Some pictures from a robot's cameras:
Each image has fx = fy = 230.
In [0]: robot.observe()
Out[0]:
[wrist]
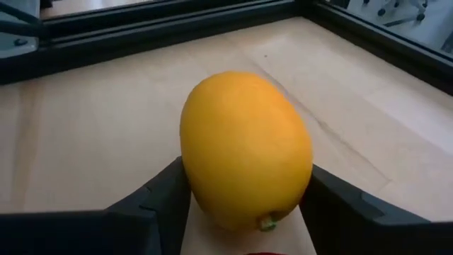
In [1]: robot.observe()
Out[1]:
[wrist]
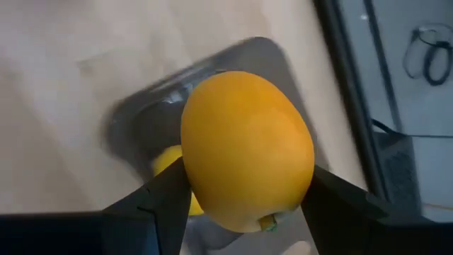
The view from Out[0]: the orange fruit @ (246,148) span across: 2 in
